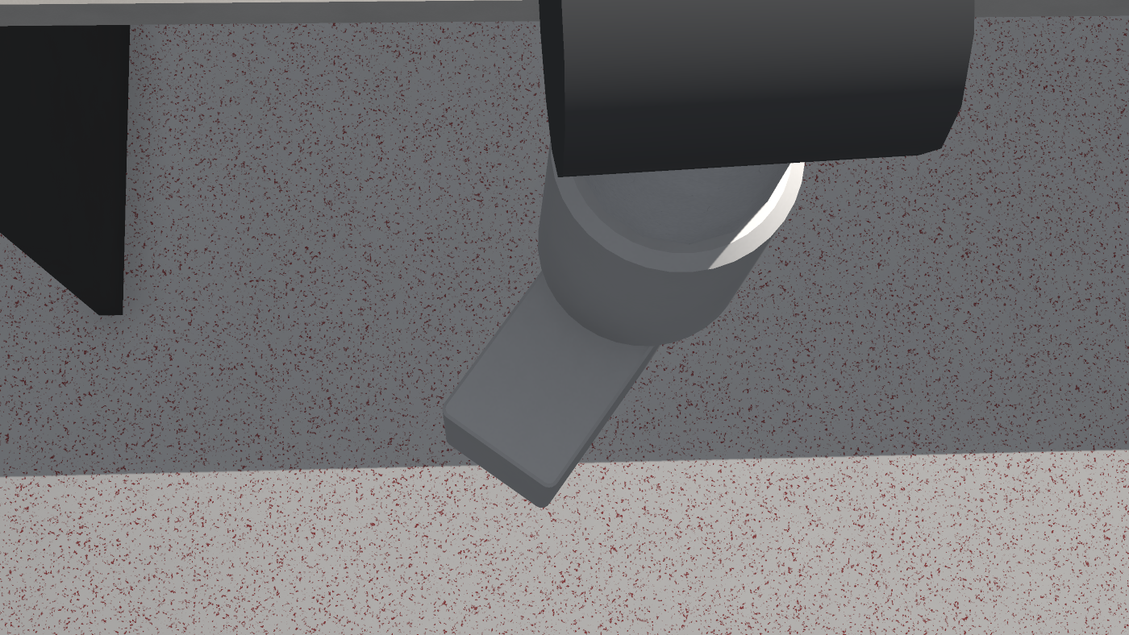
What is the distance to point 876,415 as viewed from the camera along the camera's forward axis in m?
1.384

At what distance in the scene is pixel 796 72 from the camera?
22.6cm

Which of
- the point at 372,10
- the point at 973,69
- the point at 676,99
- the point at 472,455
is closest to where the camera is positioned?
the point at 676,99

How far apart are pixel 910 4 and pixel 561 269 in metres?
0.144

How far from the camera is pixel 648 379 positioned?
1.380 meters

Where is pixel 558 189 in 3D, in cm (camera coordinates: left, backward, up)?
(0.1, -31.5, 2.5)

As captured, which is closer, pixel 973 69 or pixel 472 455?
pixel 472 455

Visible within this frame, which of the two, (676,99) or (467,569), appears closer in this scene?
(676,99)

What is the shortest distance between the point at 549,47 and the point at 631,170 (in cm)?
2.4

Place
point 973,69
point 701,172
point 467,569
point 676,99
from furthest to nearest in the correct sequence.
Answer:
1. point 973,69
2. point 467,569
3. point 701,172
4. point 676,99

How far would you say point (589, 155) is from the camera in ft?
0.772

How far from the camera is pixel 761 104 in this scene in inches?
8.99

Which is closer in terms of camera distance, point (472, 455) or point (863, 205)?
point (472, 455)

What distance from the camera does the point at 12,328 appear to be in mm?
1361

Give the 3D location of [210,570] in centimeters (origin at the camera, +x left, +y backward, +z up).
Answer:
(29.5, -133.0, -21.1)

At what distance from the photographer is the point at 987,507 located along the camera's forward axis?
4.503 feet

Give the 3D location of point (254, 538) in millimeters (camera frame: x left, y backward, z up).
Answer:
(260, -1337, -185)

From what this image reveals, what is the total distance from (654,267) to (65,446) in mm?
1128

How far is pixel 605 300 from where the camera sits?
1.140ft

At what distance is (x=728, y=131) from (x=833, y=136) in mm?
16

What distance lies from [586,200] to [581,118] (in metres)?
0.084

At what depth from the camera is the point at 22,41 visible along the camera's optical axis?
1081mm

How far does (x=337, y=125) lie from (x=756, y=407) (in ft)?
1.455
